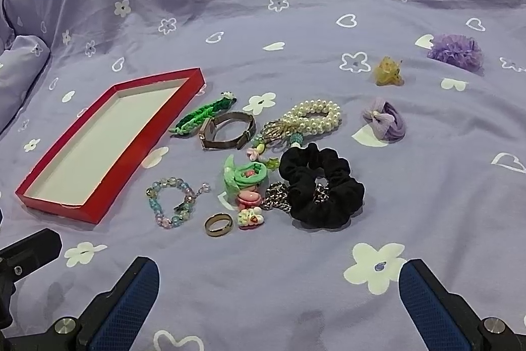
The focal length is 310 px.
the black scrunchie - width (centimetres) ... 5.1
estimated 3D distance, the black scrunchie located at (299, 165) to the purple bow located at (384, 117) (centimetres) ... 9.7
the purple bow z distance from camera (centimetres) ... 28.2
